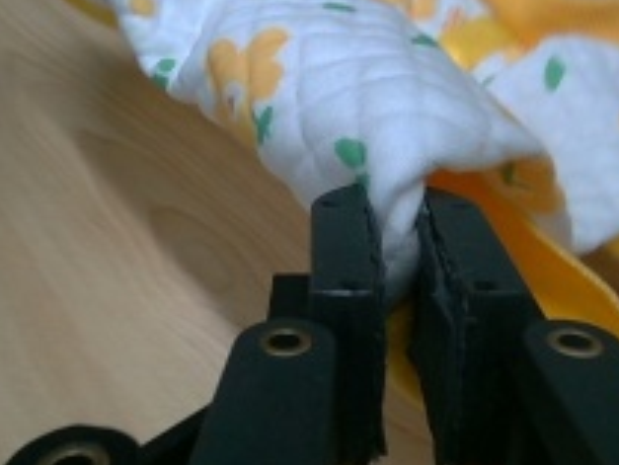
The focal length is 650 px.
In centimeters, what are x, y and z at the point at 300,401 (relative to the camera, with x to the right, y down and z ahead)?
(-0.1, 1.6, 6.1)

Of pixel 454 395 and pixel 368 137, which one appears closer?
pixel 454 395

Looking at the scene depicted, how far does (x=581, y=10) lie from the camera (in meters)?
0.211

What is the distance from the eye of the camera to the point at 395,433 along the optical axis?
17.7 cm

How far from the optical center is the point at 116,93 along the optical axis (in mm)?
271

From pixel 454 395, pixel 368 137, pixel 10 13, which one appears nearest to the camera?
pixel 454 395

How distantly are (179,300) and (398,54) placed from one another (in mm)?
125

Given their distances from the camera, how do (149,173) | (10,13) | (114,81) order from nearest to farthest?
(149,173), (114,81), (10,13)

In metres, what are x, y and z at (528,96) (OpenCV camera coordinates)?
(0.063, -0.039, 0.182)

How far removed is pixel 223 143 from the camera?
0.246m

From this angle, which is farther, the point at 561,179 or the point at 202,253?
the point at 202,253

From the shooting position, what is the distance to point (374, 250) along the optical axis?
0.087m

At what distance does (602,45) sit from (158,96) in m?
0.170

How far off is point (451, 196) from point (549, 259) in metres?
0.040

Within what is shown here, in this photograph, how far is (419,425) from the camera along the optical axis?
177 mm

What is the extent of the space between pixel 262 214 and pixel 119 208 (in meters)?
0.053

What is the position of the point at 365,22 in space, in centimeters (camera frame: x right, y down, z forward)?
(1.1, -4.3, 12.8)

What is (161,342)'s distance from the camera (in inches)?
7.95

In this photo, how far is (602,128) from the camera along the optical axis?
174 millimetres

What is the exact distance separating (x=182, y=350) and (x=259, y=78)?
0.105m

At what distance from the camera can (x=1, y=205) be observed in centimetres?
24.2

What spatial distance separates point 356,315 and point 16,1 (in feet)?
1.028

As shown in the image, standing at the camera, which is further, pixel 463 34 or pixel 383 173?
pixel 463 34
